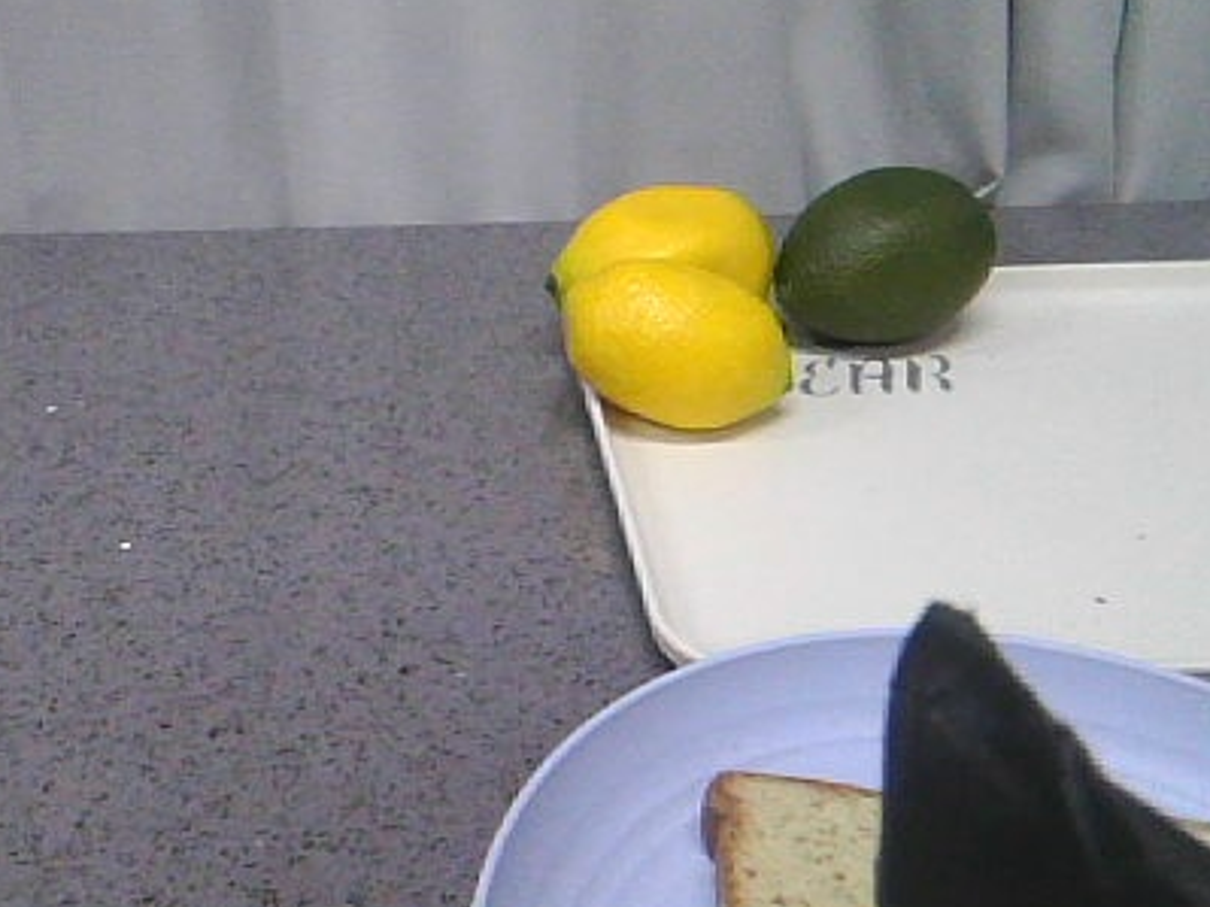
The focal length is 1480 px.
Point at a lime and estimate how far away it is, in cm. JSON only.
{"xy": [893, 250], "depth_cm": 55.0}
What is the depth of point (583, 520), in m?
0.48
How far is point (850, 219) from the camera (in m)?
0.56
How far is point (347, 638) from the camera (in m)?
0.43
